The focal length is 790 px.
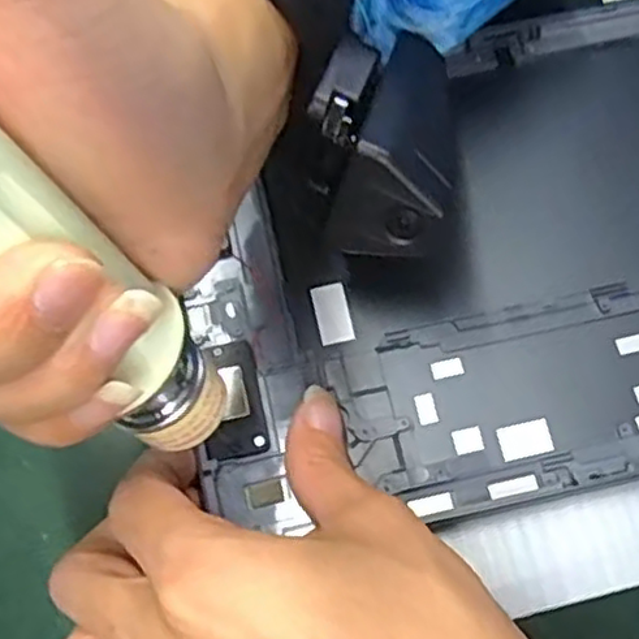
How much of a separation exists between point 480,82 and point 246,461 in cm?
15.8

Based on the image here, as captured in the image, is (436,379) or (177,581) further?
(436,379)

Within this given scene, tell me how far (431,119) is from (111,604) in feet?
0.512

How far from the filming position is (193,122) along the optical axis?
16.0cm

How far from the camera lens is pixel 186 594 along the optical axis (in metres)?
0.164

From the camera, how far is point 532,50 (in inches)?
11.62

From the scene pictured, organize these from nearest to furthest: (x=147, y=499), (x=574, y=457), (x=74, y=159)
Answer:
(x=74, y=159) → (x=147, y=499) → (x=574, y=457)

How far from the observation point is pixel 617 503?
222 mm

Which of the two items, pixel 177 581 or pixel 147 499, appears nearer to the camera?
pixel 177 581

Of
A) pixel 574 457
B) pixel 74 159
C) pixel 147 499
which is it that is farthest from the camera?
pixel 574 457

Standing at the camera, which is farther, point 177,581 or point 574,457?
point 574,457

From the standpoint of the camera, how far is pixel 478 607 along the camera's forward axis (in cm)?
16.1

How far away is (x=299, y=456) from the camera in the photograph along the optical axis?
0.218 metres

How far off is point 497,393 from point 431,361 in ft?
0.076

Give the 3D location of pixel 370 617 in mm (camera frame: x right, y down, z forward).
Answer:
(11, 63, 158)

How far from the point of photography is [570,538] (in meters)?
0.218

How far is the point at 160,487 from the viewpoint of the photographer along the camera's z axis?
197 mm

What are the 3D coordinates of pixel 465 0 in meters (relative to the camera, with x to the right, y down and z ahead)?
(0.044, -0.090, 0.247)

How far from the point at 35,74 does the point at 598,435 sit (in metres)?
0.171

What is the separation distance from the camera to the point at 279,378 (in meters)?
0.250

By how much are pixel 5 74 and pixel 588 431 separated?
173 millimetres

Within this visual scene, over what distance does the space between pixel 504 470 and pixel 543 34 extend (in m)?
0.159

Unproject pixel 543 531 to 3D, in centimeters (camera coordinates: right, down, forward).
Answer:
(6.6, 6.2, 22.0)
